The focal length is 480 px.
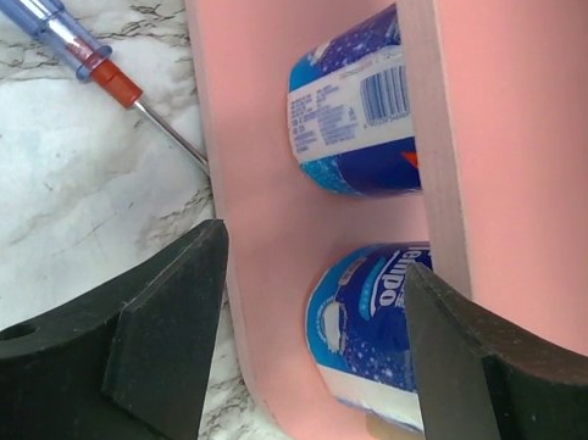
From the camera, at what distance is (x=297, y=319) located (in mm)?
297

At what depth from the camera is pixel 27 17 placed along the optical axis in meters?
0.240

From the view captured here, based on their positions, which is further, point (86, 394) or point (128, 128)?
point (128, 128)

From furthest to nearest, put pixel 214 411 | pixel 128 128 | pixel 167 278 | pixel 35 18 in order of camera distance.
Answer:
1. pixel 214 411
2. pixel 128 128
3. pixel 35 18
4. pixel 167 278

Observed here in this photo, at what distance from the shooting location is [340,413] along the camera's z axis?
0.309m

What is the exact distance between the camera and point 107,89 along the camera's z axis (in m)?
0.260

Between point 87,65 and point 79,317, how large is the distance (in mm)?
202

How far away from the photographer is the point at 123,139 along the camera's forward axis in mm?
276

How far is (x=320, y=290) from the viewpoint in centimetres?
29.5

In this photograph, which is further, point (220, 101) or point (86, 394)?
point (220, 101)

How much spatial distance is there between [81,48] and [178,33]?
6.6 cm

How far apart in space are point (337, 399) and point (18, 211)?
21.2cm

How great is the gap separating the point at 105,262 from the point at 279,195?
10.5cm

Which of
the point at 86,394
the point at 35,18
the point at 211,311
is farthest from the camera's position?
the point at 35,18

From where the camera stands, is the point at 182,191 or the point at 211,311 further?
the point at 182,191

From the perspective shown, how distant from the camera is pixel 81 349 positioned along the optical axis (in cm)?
7.2

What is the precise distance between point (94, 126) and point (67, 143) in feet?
0.055

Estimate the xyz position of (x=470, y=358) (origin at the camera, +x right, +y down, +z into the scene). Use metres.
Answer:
(0.029, 0.023, 0.077)

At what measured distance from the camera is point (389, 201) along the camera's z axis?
345mm

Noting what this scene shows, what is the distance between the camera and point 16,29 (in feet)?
0.819

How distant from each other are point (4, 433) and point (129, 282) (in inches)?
2.22

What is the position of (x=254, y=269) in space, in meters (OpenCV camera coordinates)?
(-0.023, 0.029, 0.284)

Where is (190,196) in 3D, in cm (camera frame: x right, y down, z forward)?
(-6.2, -1.4, 29.5)
